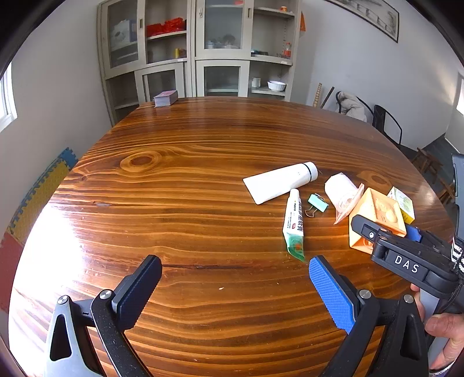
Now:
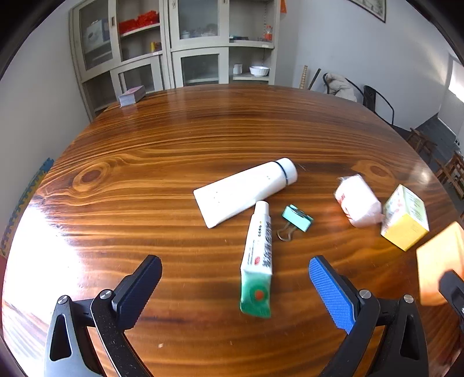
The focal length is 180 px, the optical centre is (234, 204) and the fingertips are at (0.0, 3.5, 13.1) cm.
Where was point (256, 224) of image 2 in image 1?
[292, 202]
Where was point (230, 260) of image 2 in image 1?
[274, 226]
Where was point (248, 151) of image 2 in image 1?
[279, 156]
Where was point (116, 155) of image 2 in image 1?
[164, 147]
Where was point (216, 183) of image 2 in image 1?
[260, 175]
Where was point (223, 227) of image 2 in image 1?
[267, 205]
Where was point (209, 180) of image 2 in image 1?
[253, 173]
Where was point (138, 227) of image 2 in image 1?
[198, 201]
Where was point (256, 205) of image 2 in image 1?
[291, 191]
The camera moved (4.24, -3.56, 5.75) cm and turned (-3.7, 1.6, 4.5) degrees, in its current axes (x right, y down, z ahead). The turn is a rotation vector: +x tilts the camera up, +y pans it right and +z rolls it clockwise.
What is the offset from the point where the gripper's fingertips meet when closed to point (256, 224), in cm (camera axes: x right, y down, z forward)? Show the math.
In image 1: (292, 202)
Lens distortion: small
Without the rotation = (292, 202) rotated by (3.7, -1.6, -4.5) degrees = (286, 186)
Parallax in y = 186 - 224 = -38 px
Pixels from centre = 186 - 204 = -18 px
Depth = (focal length * move down - pixels from centre * move ahead) / parallax = (180 * (-3.56) - (-18) * 5.75) / (-38) = (-640.8 - (-103.5)) / (-38) = -537.3 / (-38) = 14.1 cm
Right of the camera = (x - centre x) * depth / focal length = (256 - 234) * 14.1 / 180 = 1.7 cm
Down from the camera = (y - centre y) * depth / focal length = (224 - 204) * 14.1 / 180 = 1.6 cm
From the fingertips = (right, down, depth) - fingertips = (1.7, 1.6, 14.1) - (0.0, 3.5, 13.1) = (1.7, -1.9, 1.0) cm
Between the fingers? no
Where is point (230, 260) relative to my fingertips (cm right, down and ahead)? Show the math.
In image 1: (274, 226)
Lens distortion: small
Without the rotation = (274, 226) rotated by (3.7, -1.6, -4.5) degrees = (270, 211)
Parallax in y = 211 - 260 = -49 px
Pixels from centre = 211 - 204 = 7 px
Depth = (focal length * move down - pixels from centre * move ahead) / parallax = (180 * (-3.56) - 7 * 5.75) / (-49) = (-640.8 - 40.25) / (-49) = -681.05 / (-49) = 13.9 cm
Right of the camera: about -0.4 cm
Down from the camera: about 4.5 cm
From the fingertips = (right, down, depth) - fingertips = (-0.4, 4.5, 13.9) - (0.0, 3.5, 13.1) = (-0.4, 1.0, 0.8) cm
Between the fingers? maybe
